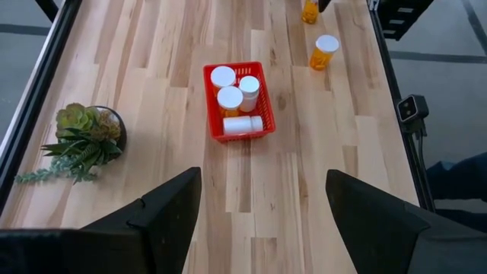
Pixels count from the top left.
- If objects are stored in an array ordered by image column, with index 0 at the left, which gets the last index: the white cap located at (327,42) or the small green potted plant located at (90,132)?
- the white cap
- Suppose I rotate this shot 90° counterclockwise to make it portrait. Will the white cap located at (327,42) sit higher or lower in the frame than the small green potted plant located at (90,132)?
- higher
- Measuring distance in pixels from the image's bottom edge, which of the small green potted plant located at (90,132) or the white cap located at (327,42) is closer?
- the small green potted plant
